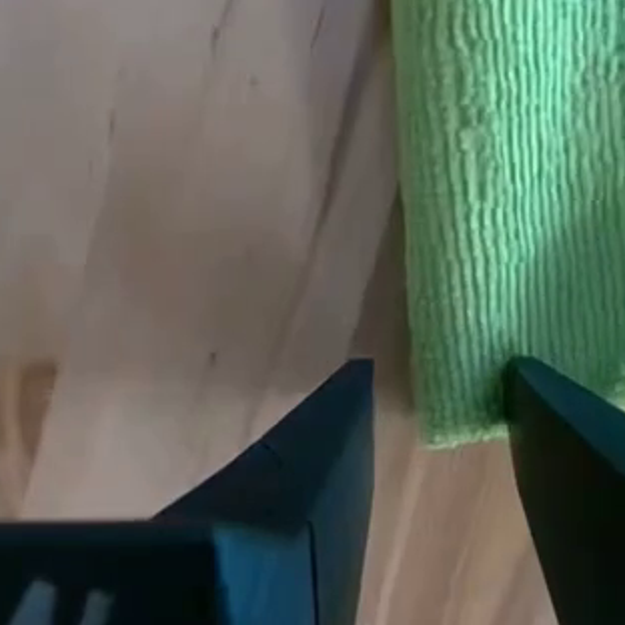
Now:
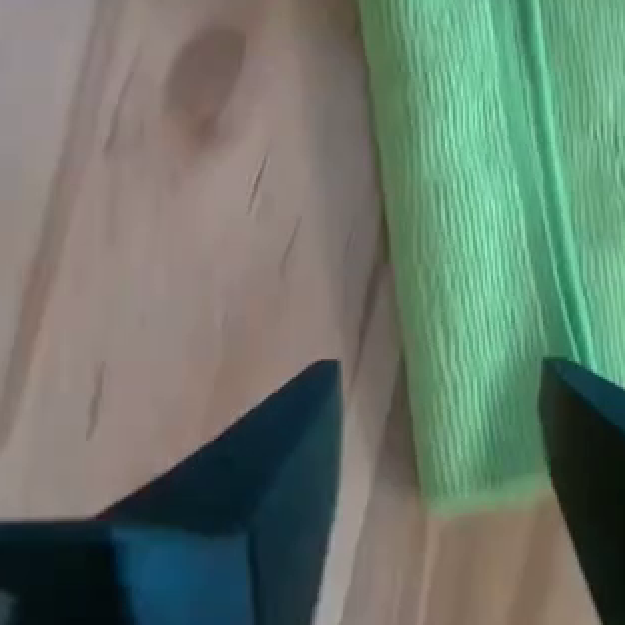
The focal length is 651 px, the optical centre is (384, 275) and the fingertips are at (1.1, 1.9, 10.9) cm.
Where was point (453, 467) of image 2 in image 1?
[458, 393]
